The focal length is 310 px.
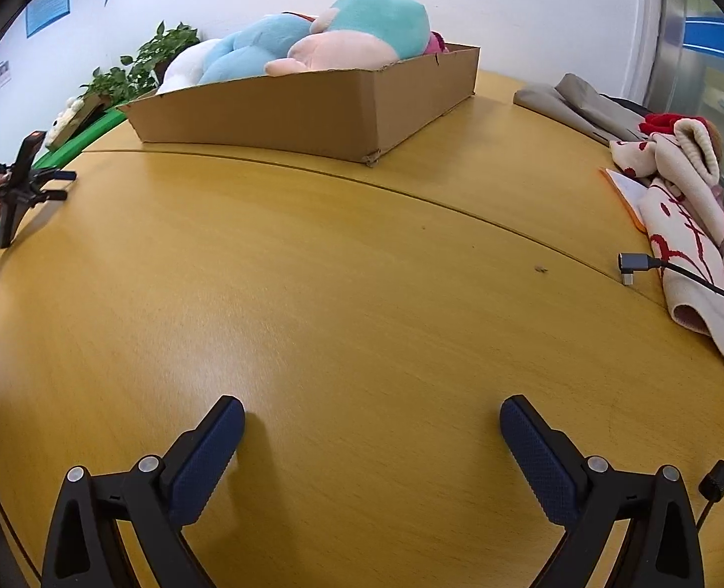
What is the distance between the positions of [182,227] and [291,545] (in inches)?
8.52

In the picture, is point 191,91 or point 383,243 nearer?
point 383,243

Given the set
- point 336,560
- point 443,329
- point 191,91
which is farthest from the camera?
point 191,91

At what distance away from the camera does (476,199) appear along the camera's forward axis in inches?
8.05

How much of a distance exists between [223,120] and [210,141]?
0.049 meters

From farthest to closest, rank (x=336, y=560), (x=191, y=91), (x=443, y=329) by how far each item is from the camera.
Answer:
(x=191, y=91)
(x=443, y=329)
(x=336, y=560)

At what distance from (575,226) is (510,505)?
198 mm

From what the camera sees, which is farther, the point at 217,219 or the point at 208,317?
the point at 217,219

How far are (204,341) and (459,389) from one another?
0.402ft

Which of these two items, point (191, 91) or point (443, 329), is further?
point (191, 91)

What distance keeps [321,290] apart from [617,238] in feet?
0.761

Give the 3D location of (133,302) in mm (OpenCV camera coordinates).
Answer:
(-148, 4, 158)

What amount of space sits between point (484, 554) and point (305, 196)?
0.759 ft

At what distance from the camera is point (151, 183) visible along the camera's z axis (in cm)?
26.5

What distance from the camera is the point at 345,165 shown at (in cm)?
24.0

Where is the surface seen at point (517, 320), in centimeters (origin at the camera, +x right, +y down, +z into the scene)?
(7.7, 1.3, 13.9)

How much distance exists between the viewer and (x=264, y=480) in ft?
0.321

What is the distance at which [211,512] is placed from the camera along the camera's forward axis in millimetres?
88

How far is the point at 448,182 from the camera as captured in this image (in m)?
0.220

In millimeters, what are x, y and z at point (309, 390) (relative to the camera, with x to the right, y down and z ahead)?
(-22, 40, 123)

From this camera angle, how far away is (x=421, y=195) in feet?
0.682

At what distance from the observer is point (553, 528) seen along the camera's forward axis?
75mm

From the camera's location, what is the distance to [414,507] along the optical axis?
9.0cm
